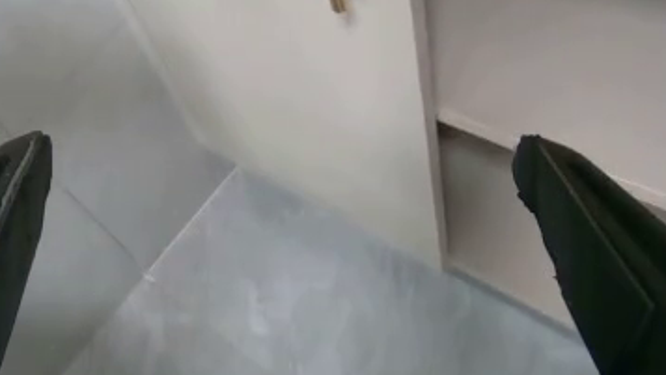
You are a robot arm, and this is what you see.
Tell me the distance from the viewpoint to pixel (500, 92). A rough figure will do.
The camera is 0.54 m from pixel (500, 92).
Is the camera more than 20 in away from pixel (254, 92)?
Yes.
